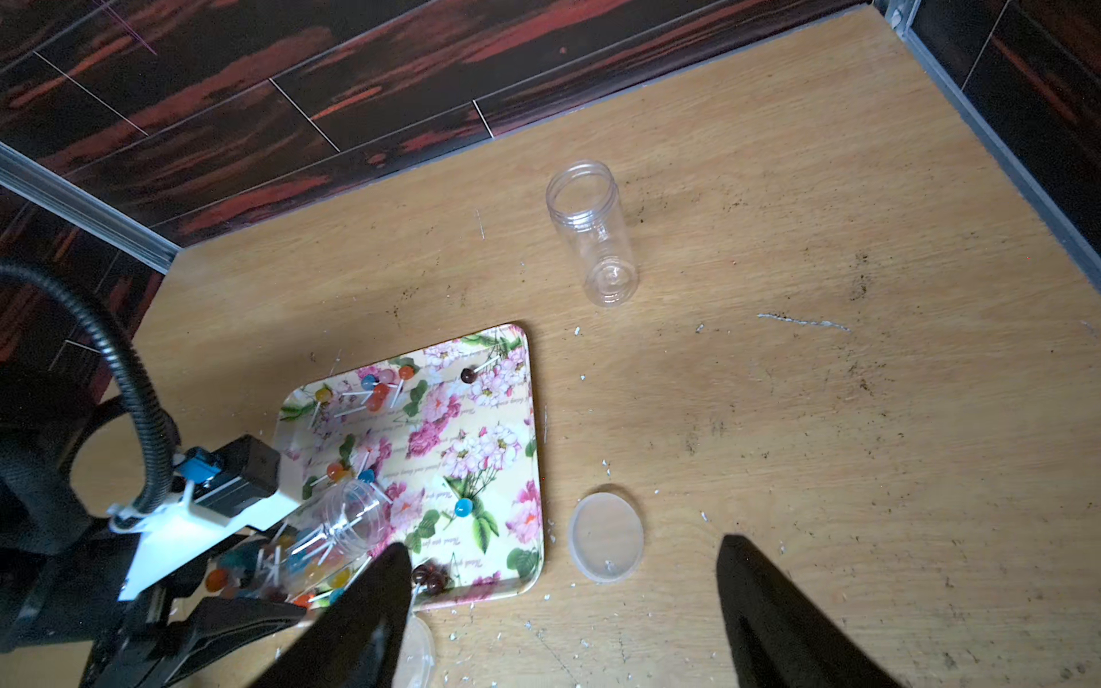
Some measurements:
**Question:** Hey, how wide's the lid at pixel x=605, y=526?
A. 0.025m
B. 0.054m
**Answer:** B. 0.054m

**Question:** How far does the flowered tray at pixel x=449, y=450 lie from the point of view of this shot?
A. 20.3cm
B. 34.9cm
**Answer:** B. 34.9cm

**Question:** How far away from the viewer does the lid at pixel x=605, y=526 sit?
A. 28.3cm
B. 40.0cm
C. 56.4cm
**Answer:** A. 28.3cm

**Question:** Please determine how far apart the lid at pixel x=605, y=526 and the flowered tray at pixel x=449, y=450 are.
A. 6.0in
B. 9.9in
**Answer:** A. 6.0in

